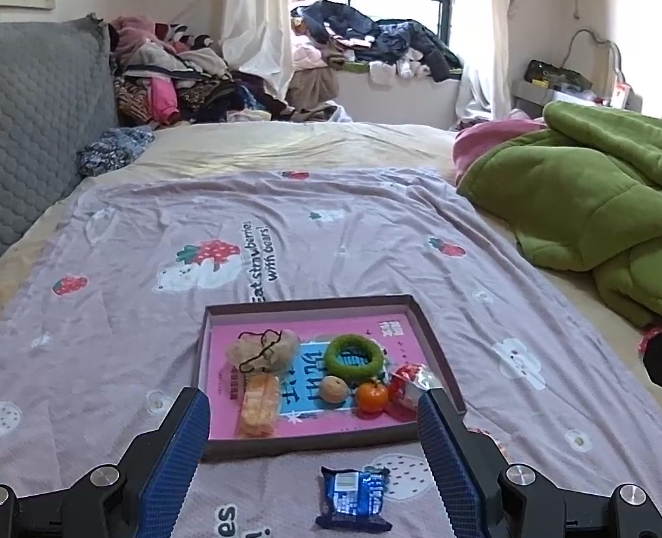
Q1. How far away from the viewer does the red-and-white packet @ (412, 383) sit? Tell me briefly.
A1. The red-and-white packet @ (412, 383) lies at roughly 424mm from the camera.

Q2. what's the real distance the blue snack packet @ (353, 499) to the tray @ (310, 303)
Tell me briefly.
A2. Measured point to point, the blue snack packet @ (353, 499) and the tray @ (310, 303) are 305mm apart.

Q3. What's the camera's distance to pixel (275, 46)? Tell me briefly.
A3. The distance from the camera to pixel (275, 46) is 2248mm.

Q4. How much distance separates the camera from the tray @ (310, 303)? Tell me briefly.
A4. The tray @ (310, 303) lies at roughly 577mm from the camera.

